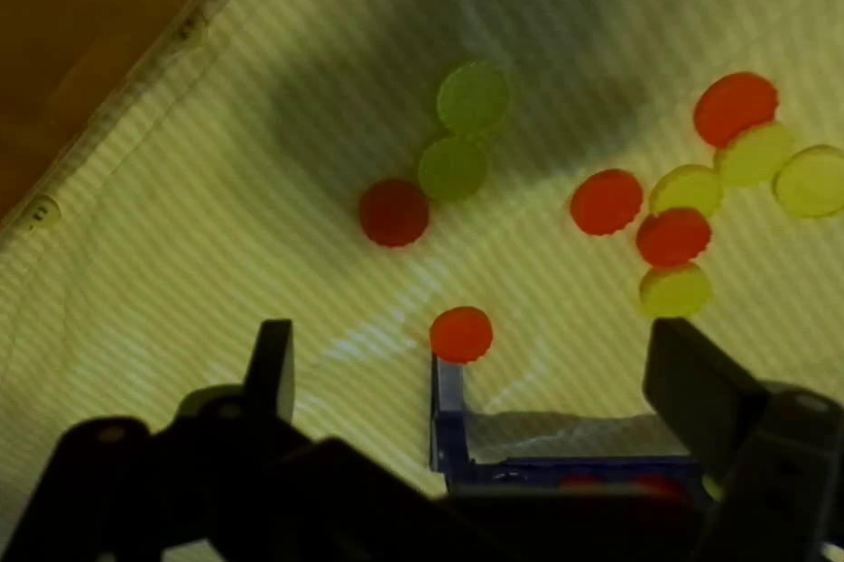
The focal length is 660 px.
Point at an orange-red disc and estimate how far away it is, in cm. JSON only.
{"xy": [461, 327], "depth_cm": 33.5}
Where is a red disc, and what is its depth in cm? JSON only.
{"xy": [394, 203], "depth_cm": 29.8}
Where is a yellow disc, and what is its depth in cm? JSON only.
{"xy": [819, 176], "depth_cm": 28.5}
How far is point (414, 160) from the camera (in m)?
0.289
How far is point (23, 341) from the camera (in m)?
0.345
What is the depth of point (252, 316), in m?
0.331
